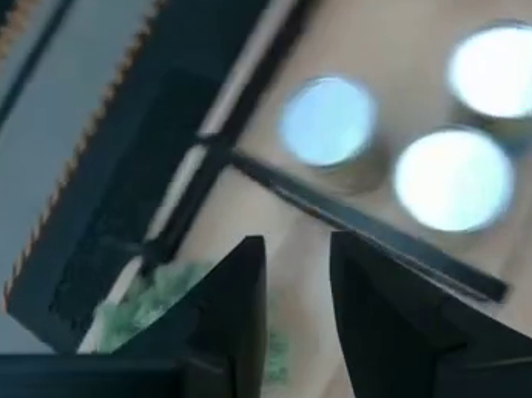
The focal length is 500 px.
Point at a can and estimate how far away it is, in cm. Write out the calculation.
Position in the image: (329, 122)
Opposite edges: (284, 145), (377, 128)
Size in pixels = √((377 - 284)² + (145 - 128)²) = 95 px
Real size ≈ 6.4 cm
Depth = focal length × real size / size in pixels = 500 × 6.4 / 95 = 33.7 cm
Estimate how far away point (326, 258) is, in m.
0.458
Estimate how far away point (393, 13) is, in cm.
46.1
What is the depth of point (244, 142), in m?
0.518
